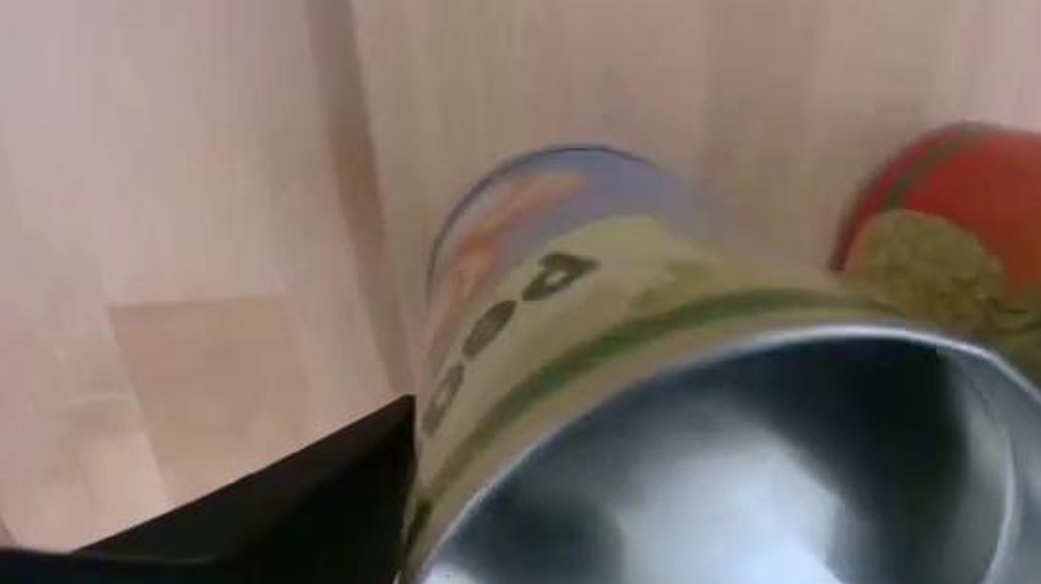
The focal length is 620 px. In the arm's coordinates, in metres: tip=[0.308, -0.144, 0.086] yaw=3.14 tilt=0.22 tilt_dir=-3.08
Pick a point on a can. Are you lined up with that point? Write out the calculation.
Can: at (1026, 234)
Going straight down, the gripper lands at: (561, 265)
Offset right in the image ≈ 0.070 m
Offset up in the image ≈ 0.029 m
Image right, in the arm's axes = (cos(yaw), sin(yaw)) = (cos(3.14), sin(3.14)) = (-1.000, 0.002)
Image up, in the arm's axes = (-sin(yaw), cos(yaw)) = (-0.002, -1.000)
Move = offset right × image right + offset up × image up = 0.070 × (-1.000, 0.002) + 0.029 × (-0.002, -1.000) = (-0.070, -0.029) m
Goal = tip + move = (0.308, -0.144) + (-0.070, -0.029) = (0.238, -0.173) m
Distance to move = √((-0.070)² + (-0.029)²) = 0.076 m
Lined up (within 0.02 m)? 0.076 ≥ 0.02, so no
